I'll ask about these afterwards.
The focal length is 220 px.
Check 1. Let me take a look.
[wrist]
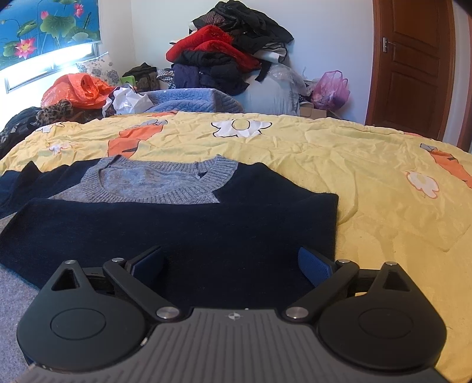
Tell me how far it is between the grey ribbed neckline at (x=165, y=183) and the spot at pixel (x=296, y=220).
14.4 cm
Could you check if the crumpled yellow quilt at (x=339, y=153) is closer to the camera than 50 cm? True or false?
true
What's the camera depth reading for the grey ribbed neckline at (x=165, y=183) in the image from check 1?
23.2 cm
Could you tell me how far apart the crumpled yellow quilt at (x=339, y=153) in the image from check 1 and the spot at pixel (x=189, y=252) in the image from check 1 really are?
22.5 cm
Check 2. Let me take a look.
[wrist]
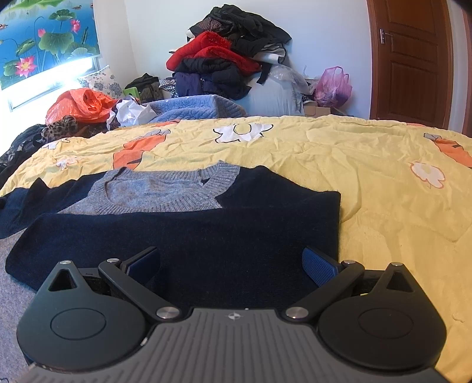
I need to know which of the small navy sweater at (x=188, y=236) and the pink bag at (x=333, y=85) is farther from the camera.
the pink bag
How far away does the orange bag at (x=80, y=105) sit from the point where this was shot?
66.0 cm
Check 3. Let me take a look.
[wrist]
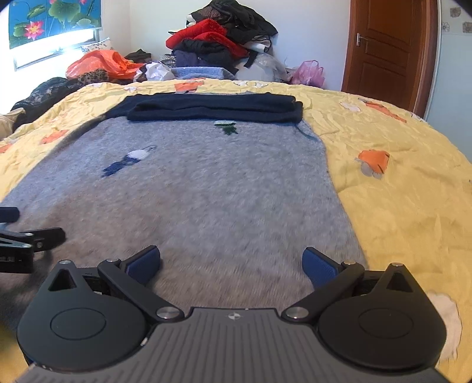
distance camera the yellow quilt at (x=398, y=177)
22.9 cm
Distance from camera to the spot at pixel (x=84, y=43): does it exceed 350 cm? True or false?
false
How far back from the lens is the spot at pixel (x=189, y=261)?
14.1 cm
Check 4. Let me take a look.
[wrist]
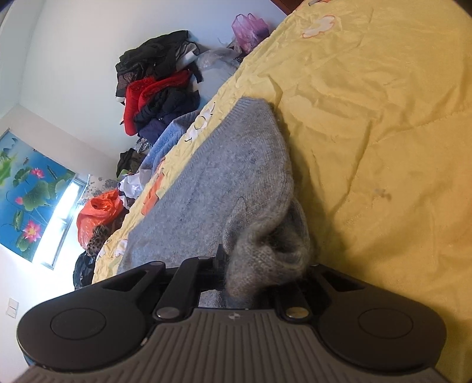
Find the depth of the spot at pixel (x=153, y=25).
149.3 cm
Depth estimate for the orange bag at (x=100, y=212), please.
84.1 cm
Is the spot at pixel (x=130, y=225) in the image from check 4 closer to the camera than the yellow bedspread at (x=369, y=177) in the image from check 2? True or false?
false
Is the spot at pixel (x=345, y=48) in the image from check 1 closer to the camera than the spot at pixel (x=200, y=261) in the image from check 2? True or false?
false
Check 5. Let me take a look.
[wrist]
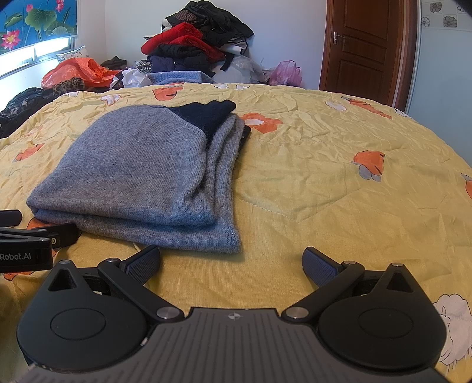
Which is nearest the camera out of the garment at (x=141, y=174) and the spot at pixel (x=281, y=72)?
the garment at (x=141, y=174)
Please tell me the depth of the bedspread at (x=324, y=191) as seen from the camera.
20.2 cm
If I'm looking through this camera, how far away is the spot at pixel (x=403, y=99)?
94.0 cm
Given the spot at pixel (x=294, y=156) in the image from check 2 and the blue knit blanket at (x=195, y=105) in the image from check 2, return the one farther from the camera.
the blue knit blanket at (x=195, y=105) in the image from check 2
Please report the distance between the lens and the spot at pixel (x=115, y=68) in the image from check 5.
201.0 cm
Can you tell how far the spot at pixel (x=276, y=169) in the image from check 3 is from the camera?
23.2 cm
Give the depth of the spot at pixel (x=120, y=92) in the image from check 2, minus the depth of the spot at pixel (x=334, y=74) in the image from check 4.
166.2 cm
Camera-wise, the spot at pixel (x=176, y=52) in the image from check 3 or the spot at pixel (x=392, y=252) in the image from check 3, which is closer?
the spot at pixel (x=392, y=252) in the image from check 3
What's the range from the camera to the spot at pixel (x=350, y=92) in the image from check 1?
162.0 cm
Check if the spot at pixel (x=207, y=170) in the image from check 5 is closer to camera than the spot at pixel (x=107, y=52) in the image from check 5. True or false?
true
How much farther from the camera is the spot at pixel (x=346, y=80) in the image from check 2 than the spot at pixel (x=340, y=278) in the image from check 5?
131.3 cm
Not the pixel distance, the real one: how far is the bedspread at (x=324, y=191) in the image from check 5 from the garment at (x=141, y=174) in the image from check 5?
17.4 cm
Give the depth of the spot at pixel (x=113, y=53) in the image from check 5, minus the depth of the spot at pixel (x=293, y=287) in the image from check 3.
195.9 cm
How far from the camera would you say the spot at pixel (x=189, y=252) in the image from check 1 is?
14.7 cm
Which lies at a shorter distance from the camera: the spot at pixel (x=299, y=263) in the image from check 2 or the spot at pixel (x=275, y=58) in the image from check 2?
the spot at pixel (x=299, y=263) in the image from check 2
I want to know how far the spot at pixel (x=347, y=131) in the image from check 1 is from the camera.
33.0 cm
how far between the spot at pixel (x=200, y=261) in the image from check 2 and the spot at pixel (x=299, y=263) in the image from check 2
6.7 cm
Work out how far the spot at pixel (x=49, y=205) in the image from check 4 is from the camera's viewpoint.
176.1 cm
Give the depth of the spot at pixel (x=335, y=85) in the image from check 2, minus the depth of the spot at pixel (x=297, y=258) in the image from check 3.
124.7 cm
